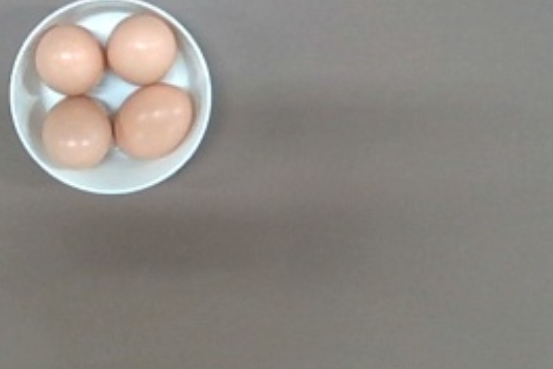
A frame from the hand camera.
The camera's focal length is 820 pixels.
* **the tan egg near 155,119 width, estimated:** 5.2 centimetres
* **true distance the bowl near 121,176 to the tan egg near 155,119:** 4.3 centimetres
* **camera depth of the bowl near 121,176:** 50.3 centimetres
